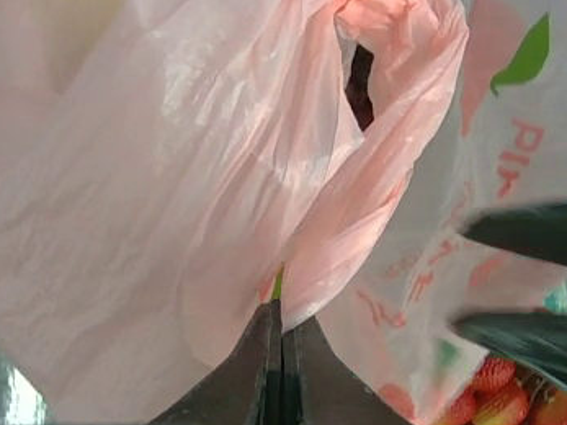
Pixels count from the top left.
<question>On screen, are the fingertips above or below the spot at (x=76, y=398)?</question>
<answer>above</answer>
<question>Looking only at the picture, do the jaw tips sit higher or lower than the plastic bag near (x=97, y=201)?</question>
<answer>lower</answer>
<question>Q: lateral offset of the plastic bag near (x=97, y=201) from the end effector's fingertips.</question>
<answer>left by 55 millimetres</answer>
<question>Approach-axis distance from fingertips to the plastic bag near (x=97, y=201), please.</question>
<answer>47 millimetres</answer>
